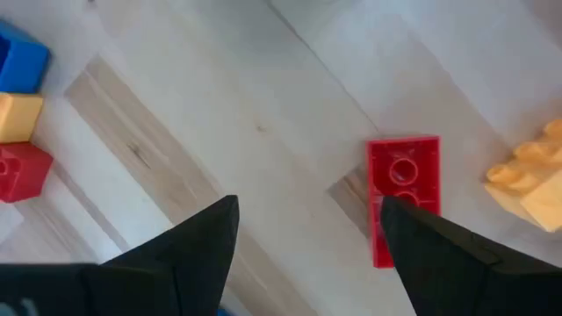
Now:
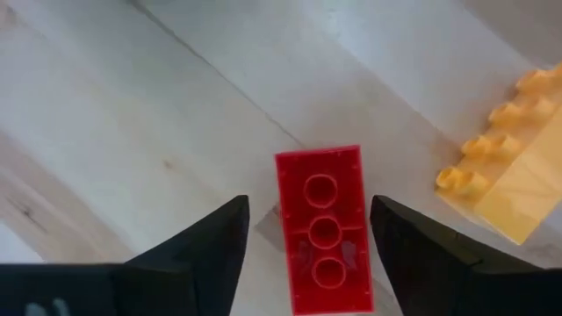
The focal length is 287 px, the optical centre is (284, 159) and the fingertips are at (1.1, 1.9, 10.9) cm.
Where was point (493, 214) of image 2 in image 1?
[536, 208]
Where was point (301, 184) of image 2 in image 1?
[388, 166]
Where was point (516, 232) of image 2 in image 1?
[553, 223]
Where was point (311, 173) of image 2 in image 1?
[397, 157]
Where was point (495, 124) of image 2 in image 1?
[548, 135]
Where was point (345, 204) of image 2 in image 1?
[423, 183]
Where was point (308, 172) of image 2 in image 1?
[394, 156]
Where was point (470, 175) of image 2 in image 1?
[521, 174]
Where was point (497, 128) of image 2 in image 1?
[550, 139]
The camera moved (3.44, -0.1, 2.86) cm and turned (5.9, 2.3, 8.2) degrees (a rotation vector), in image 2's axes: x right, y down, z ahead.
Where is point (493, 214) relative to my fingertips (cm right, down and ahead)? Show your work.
Match in image 1: (536, 208)
Lens distortion: small
Corrected for the turn = (536, 208) rotated by (-5.9, -2.3, -8.2) degrees = (526, 201)
Parallax in x = 526 - 493 = 33 px
Pixels from centre = 526 - 284 = 242 px
Depth = (focal length * move right - pixels from centre * move ahead) / parallax = (287 * 3.44 - 242 * 2.86) / 33 = (987.28 - 692.12) / 33 = 295.16 / 33 = 8.9 cm
Right of the camera = (x - centre x) * depth / focal length = (493 - 284) * 8.9 / 287 = 6.5 cm
Down from the camera = (y - centre y) * depth / focal length = (214 - 159) * 8.9 / 287 = 1.7 cm
Offset = (right, down, depth) - fingertips = (6.5, 1.7, 8.9) - (1.1, 1.9, 10.9) = (5.4, -0.2, -2.0) cm
Would the fingertips close on that exact spot? no
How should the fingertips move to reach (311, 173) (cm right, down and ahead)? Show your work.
Match in image 1: (397, 157)
Lens distortion: small
Corrected for the turn = (397, 157) rotated by (-5.9, -2.3, -8.2) degrees = (385, 171)
Parallax in x = 385 - 311 = 74 px
Pixels from centre = 385 - 284 = 101 px
Depth = (focal length * move right - pixels from centre * move ahead) / parallax = (287 * 3.44 - 101 * 2.86) / 74 = (987.28 - 288.86) / 74 = 698.42 / 74 = 9.4 cm
Right of the camera = (x - centre x) * depth / focal length = (311 - 284) * 9.4 / 287 = 0.9 cm
Down from the camera = (y - centre y) * depth / focal length = (173 - 159) * 9.4 / 287 = 0.5 cm
Offset = (right, down, depth) - fingertips = (0.9, 0.5, 9.4) - (1.1, 1.9, 10.9) = (-0.2, -1.4, -1.5) cm
Would the fingertips close on that exact spot? no
